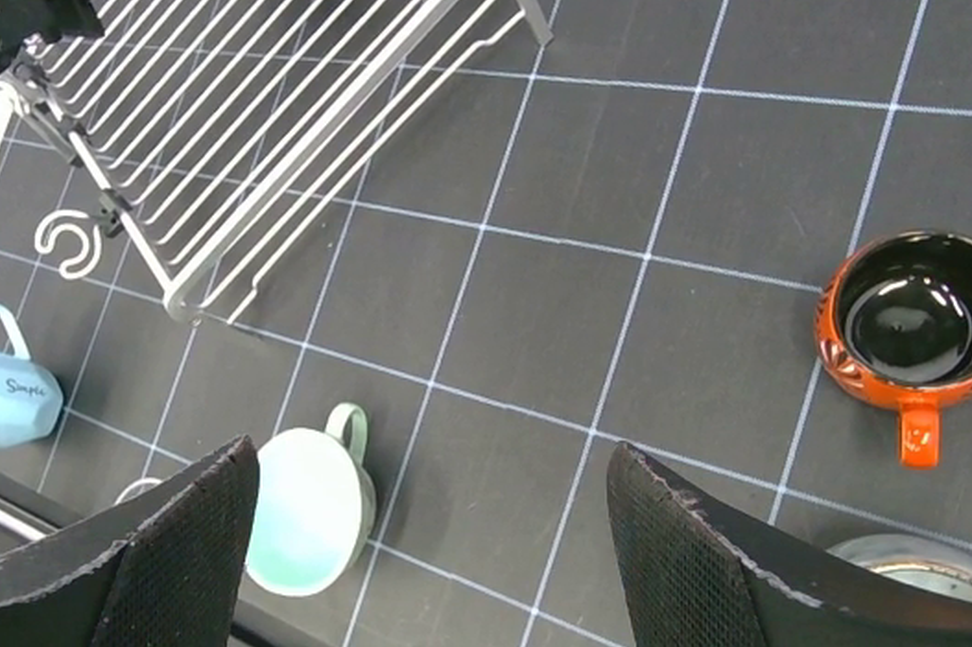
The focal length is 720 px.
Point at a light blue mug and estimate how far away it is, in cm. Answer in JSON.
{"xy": [316, 504], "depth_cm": 46.8}
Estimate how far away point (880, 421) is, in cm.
36.0
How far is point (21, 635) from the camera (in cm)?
6.6
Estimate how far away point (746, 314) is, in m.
0.397
